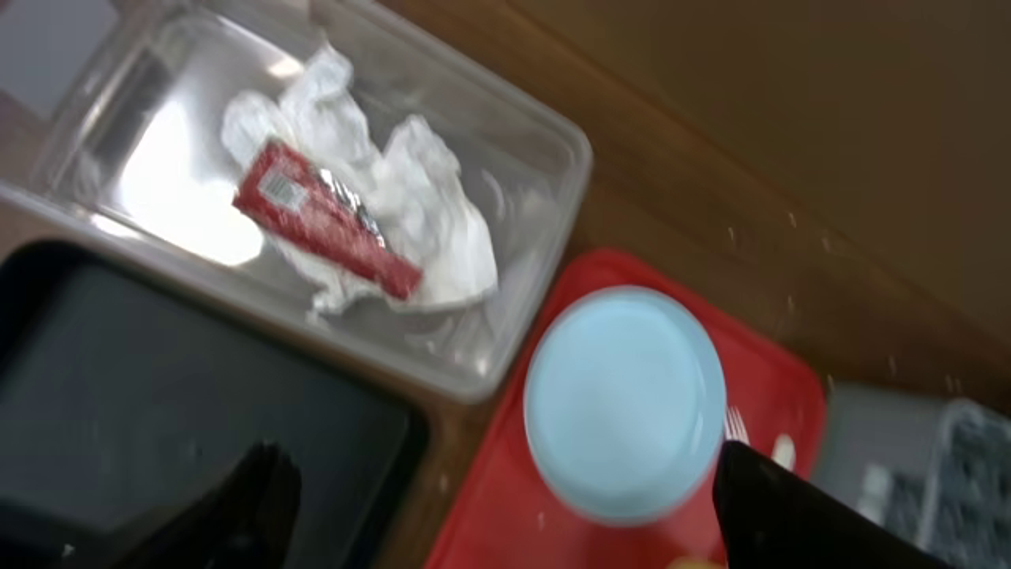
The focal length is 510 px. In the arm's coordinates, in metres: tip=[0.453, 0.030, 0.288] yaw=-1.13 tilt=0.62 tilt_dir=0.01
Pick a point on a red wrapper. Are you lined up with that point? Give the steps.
Red wrapper: pixel (286, 199)
Spot straight below the gripper: (388, 369)
Error right in the image ≈ -0.071 m
Error up in the image ≈ 0.113 m
Image right, in the arm's axes = (cos(yaw), sin(yaw)) = (cos(-1.13), sin(-1.13)) = (0.427, -0.904)
Image up, in the arm's axes = (-sin(yaw), cos(yaw)) = (0.904, 0.427)
Move = error right × image right + error up × image up = -0.071 × (0.427, -0.904) + 0.113 × (0.904, 0.427) = (0.072, 0.112) m
New position = tip + move = (0.453, 0.030) + (0.072, 0.112) = (0.525, 0.142) m
Length of the move = √(0.072² + 0.112²) = 0.133 m
Lined up (within 0.02 m)? 0.133 ≥ 0.02, so no
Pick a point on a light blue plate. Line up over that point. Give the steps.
Light blue plate: pixel (626, 389)
Spot straight below the gripper: (388, 369)
Error right in the image ≈ 0.198 m
Error up in the image ≈ -0.018 m
Image right, in the arm's axes = (cos(yaw), sin(yaw)) = (cos(-1.13), sin(-1.13)) = (0.427, -0.904)
Image up, in the arm's axes = (-sin(yaw), cos(yaw)) = (0.904, 0.427)
Move = error right × image right + error up × image up = 0.198 × (0.427, -0.904) + (-0.018) × (0.904, 0.427) = (0.068, -0.187) m
New position = tip + move = (0.453, 0.030) + (0.068, -0.187) = (0.521, -0.157) m
Length of the move = √(0.068² + (-0.187)²) = 0.199 m
Already lined up (within 0.02 m)? 0.199 ≥ 0.02, so no
